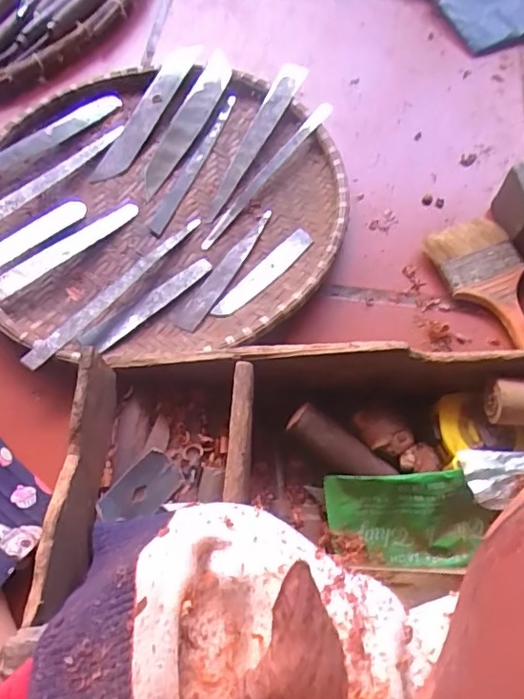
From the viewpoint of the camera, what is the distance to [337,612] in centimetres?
21.0

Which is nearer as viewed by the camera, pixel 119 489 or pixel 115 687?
pixel 115 687

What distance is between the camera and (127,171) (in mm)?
521

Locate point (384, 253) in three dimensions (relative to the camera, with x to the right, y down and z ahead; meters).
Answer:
(0.109, -0.085, 0.488)

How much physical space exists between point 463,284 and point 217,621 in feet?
1.12

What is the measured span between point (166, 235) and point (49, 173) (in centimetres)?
12.2

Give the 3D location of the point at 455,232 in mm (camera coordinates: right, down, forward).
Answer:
(166, -100, 470)

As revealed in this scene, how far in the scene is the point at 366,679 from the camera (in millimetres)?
193

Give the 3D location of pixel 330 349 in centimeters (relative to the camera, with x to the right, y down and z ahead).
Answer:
(4.2, 0.0, 33.8)

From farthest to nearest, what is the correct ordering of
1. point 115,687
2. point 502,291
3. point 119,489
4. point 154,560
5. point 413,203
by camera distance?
point 413,203, point 502,291, point 119,489, point 154,560, point 115,687

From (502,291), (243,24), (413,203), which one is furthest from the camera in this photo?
(243,24)

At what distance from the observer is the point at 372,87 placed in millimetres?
555

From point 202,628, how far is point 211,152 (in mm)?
431

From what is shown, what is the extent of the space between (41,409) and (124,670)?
0.28m

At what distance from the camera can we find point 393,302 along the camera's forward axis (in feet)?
1.55

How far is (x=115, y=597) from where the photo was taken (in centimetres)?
23.7

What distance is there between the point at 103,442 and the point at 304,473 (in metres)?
0.13

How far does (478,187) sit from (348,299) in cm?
17.0

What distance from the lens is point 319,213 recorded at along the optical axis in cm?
49.5

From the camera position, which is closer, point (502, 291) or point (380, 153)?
point (502, 291)

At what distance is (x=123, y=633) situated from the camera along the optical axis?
0.22 m

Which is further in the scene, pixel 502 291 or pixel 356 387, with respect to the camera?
pixel 502 291

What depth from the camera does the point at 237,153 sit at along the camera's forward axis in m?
0.52
